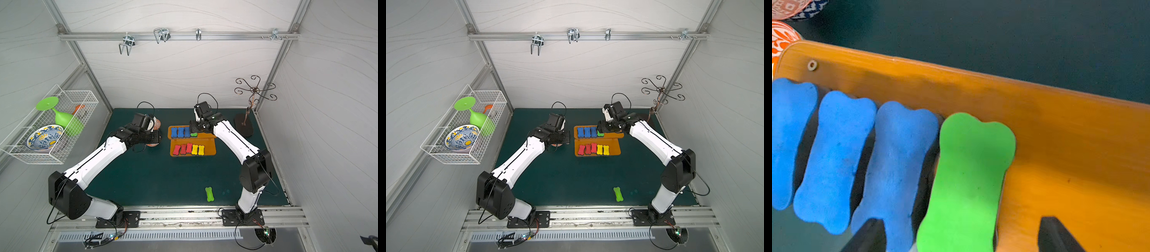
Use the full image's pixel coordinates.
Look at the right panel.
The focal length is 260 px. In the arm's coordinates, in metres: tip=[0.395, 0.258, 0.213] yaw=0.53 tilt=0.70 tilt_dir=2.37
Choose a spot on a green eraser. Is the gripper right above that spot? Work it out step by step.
Green eraser: pixel (965, 195)
Going straight down, the gripper lands at: (976, 215)
Gap right in the picture ~ -0.005 m
Gap up in the picture ~ 0.009 m
Picture right, in the arm's axes = (cos(yaw), sin(yaw)) = (cos(0.53), sin(0.53)) = (0.863, 0.506)
Picture up, in the arm's axes = (-sin(yaw), cos(yaw)) = (-0.506, 0.863)
Move = gap right * picture right + gap up * picture up = -0.005 * (0.863, 0.506) + 0.009 * (-0.506, 0.863) = (-0.009, 0.005) m
New position = tip + move = (0.395, 0.258) + (-0.009, 0.005) = (0.386, 0.263) m
Distance to move = sqrt((-0.009)**2 + 0.005**2) = 0.010 m
Lined up (within 0.02 m)? 0.010 < 0.02, so yes
